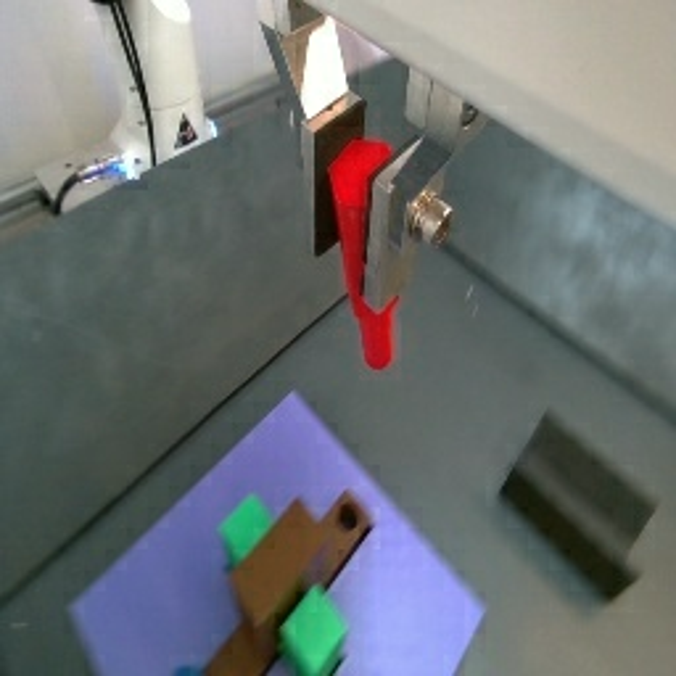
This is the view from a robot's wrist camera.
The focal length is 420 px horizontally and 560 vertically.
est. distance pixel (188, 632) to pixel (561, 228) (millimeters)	585
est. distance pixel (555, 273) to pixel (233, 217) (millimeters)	444
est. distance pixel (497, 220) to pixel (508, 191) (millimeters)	35
